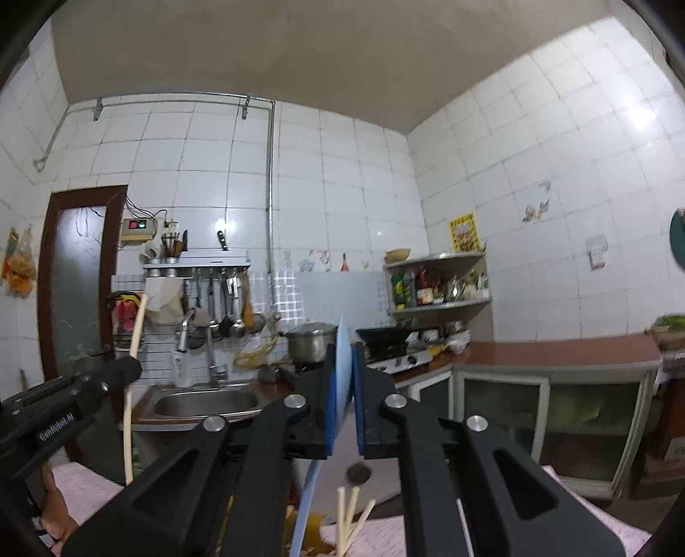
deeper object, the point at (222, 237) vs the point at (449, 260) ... The point at (449, 260).
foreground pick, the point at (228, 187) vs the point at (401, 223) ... The point at (228, 187).
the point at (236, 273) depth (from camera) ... 1.30 metres.
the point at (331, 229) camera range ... 1.72 metres.
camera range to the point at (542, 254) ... 1.29 metres.
